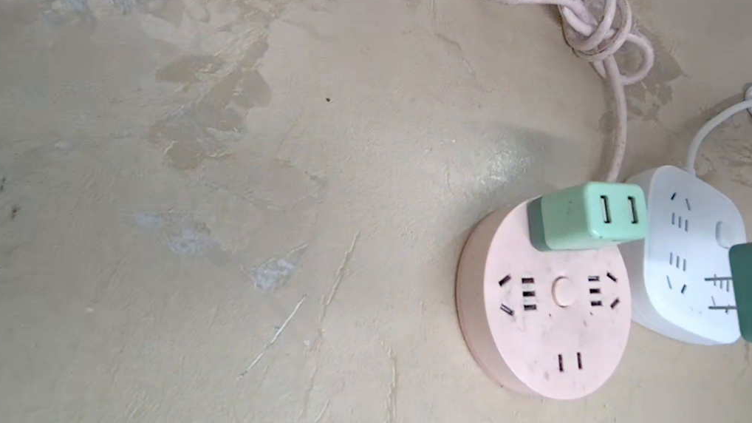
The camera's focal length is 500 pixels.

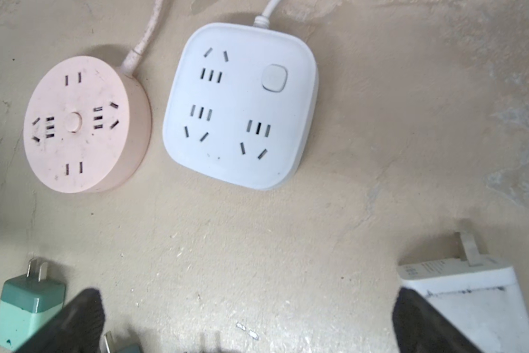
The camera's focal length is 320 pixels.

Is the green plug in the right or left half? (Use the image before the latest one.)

right

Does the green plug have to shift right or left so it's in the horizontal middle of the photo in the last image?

right

